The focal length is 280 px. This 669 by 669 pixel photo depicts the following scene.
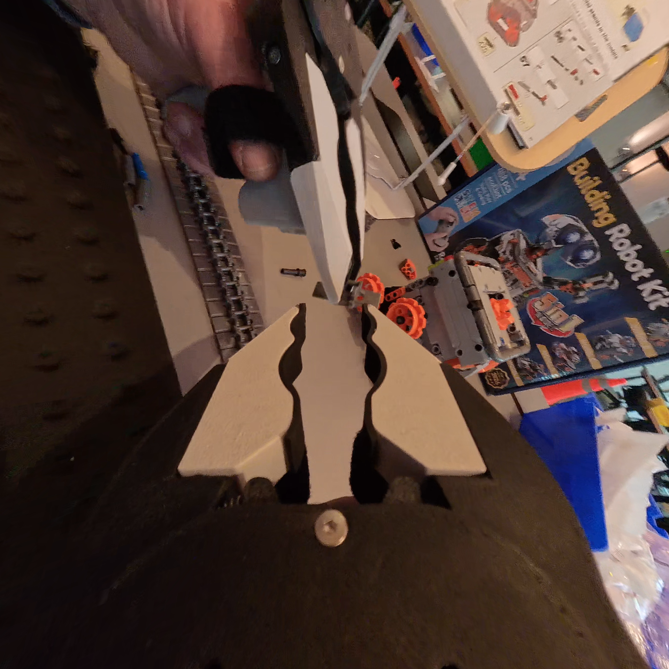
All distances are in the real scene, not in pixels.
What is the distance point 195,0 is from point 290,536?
0.190 metres

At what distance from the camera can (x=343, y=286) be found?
0.148m

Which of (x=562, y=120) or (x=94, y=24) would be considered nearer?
(x=94, y=24)

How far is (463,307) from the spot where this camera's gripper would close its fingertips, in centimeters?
13.0

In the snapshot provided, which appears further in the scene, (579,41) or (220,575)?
(579,41)

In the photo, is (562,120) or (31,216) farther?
(562,120)

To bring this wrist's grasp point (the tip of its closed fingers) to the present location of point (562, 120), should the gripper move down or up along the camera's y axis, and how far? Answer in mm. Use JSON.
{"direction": "up", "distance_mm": 229}

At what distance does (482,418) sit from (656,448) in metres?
0.383

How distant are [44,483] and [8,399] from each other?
36mm

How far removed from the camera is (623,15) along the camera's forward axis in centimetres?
31.6

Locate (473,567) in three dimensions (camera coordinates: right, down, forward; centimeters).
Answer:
(2.2, 3.7, 4.5)

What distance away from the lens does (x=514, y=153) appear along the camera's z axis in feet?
1.078

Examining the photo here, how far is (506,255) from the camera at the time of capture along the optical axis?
1.319 ft

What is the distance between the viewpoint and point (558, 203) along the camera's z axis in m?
0.361

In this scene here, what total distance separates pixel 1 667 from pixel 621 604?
17.14 inches

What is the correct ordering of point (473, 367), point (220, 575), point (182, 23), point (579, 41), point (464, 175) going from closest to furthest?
point (220, 575)
point (182, 23)
point (473, 367)
point (579, 41)
point (464, 175)

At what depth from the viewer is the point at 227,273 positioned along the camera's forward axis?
217mm

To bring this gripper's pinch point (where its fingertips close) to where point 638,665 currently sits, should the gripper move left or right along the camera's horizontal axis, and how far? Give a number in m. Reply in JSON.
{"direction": "right", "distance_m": 0.042}

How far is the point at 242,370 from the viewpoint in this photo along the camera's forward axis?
3.55 inches

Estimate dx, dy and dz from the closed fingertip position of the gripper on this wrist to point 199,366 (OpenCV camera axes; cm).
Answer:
(-8.7, 3.6, 2.8)

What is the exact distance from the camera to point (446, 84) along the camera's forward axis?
6.648ft

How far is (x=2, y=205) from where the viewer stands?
0.431 feet

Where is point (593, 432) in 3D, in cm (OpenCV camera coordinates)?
(32.7, 12.4, 35.5)

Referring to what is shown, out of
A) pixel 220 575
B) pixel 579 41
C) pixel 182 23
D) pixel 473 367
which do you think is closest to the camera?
pixel 220 575

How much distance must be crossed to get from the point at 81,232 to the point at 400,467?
0.624 ft

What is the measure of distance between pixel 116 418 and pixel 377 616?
0.140 metres

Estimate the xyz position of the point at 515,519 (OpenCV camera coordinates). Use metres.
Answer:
(0.035, 0.036, 0.054)
